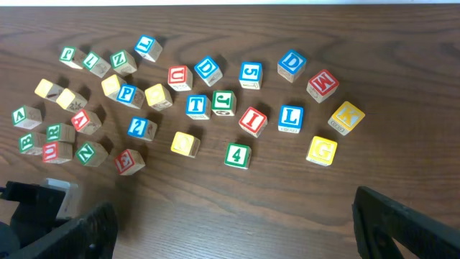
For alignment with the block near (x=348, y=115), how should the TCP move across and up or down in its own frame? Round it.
Right: 16 centimeters / down: 4 centimeters
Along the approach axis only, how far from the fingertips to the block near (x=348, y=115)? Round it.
21 centimeters
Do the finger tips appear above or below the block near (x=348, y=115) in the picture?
Below
